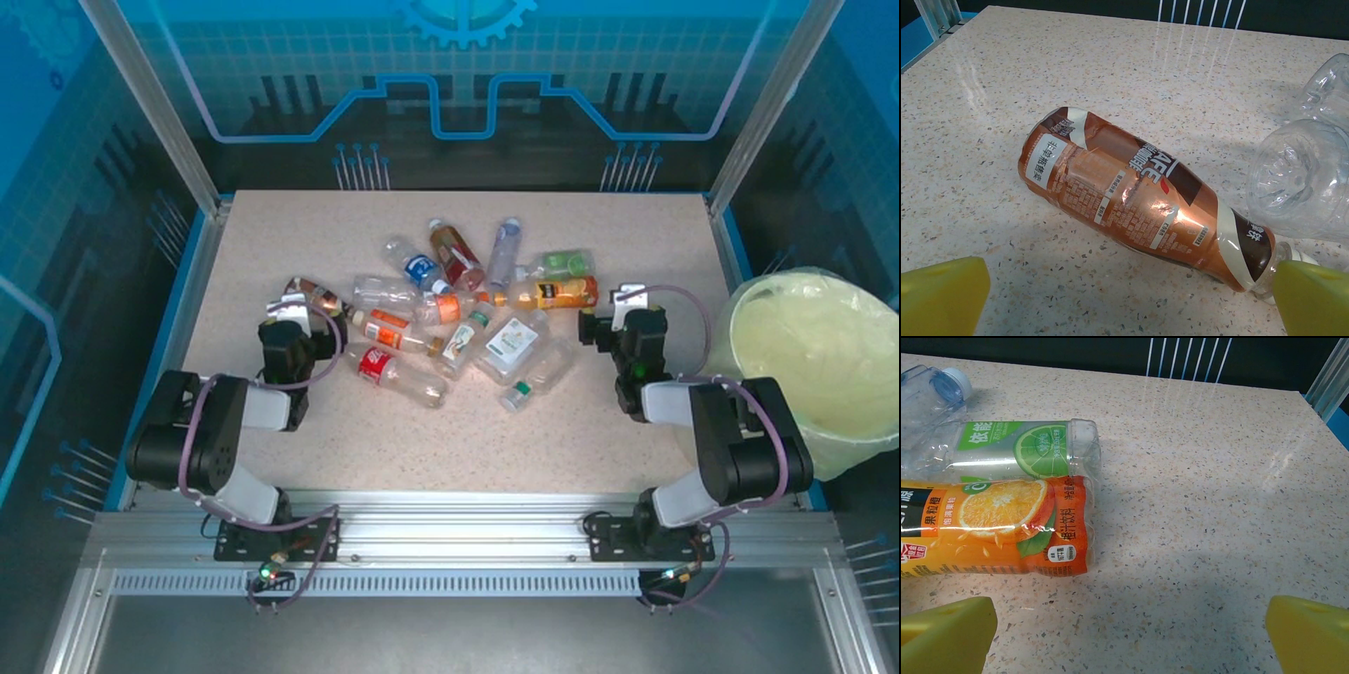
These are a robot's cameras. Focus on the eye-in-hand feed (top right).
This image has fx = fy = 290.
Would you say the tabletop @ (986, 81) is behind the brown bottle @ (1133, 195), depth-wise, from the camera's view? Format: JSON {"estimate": true}
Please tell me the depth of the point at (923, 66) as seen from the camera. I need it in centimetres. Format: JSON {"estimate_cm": 30.3}
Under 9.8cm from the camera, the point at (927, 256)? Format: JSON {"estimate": false}
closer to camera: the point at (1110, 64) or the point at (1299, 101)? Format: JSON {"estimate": "point at (1299, 101)"}
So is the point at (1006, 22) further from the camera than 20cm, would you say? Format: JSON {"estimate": true}
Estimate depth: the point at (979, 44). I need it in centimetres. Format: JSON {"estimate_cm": 34.0}
